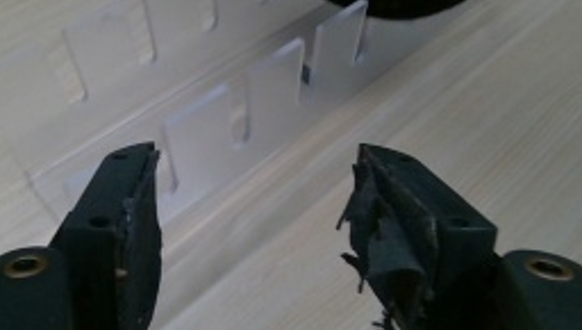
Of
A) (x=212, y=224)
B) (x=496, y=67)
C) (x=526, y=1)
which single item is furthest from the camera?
(x=526, y=1)

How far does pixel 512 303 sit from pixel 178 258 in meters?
0.171

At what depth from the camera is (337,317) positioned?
215 mm

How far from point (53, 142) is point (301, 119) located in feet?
0.416

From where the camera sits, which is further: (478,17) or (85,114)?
(478,17)

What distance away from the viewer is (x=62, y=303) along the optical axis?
2.37 inches

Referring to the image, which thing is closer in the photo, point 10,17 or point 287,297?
point 287,297

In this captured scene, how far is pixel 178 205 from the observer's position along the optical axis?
0.735ft

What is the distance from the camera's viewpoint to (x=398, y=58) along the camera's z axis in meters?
0.312

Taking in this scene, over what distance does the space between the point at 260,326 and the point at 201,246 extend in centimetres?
4.5

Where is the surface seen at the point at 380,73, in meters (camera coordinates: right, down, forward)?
(0.052, -0.054, 0.305)

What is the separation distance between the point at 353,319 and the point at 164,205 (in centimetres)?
9.4

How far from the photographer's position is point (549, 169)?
0.277 metres

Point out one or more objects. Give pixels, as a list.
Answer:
- rack (189, 92)

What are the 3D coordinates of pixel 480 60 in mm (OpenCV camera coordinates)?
(115, -64, 323)

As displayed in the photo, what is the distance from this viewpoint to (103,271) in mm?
72

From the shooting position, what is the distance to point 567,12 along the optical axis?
1.190 feet

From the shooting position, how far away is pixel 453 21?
34.5 cm
